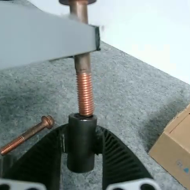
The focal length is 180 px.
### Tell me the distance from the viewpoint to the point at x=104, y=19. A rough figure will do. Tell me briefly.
Approximately 510 mm.

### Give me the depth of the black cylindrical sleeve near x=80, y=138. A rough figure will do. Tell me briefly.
It's about 111 mm away.

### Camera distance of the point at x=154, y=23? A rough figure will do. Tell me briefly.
The point at x=154, y=23 sits about 439 mm away.

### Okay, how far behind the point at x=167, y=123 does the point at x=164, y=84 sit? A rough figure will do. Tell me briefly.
Roughly 104 mm farther from the camera.

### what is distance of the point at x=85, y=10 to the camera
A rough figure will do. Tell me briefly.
Somewhere near 109 mm.

